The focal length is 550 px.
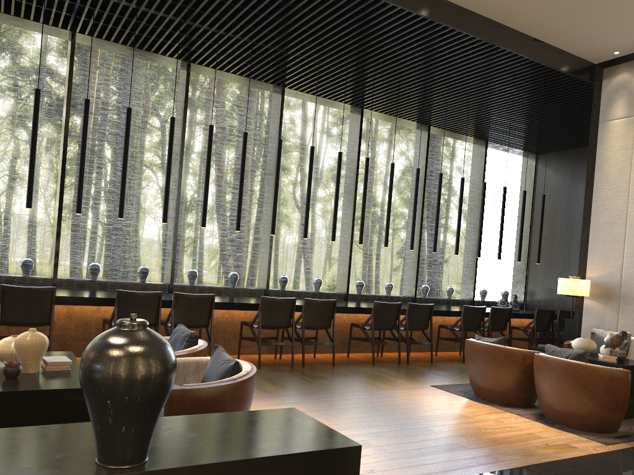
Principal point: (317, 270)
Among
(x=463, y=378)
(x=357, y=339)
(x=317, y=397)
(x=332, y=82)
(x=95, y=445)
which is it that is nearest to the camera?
(x=95, y=445)

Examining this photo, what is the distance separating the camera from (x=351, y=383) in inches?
230

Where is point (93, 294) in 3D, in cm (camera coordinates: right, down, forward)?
(-249, 28, 611)

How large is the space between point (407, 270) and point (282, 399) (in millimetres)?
5535

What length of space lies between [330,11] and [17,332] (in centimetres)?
495

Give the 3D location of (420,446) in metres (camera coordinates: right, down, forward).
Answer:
(0.73, 1.26, 3.91)

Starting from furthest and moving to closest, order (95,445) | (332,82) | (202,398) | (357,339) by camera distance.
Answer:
(332,82) > (357,339) > (202,398) > (95,445)

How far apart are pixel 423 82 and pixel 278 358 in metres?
4.35

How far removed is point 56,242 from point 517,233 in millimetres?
8752

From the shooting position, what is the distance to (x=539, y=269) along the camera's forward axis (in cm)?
1131

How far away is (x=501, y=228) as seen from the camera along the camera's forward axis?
9415mm

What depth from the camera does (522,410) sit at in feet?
17.2

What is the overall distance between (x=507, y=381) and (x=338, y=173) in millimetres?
3741

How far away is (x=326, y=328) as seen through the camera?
6.84 m

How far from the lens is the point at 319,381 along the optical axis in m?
5.83

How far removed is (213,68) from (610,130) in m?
5.44

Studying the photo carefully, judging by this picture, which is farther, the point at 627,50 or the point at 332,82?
the point at 332,82

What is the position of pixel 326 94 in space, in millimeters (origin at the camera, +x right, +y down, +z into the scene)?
(151, -2772, 8643)

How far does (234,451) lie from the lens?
2006mm

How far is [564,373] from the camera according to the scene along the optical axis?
4613mm

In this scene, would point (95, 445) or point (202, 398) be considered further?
point (202, 398)

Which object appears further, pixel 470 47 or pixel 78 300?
pixel 470 47

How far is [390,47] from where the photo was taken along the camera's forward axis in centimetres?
673
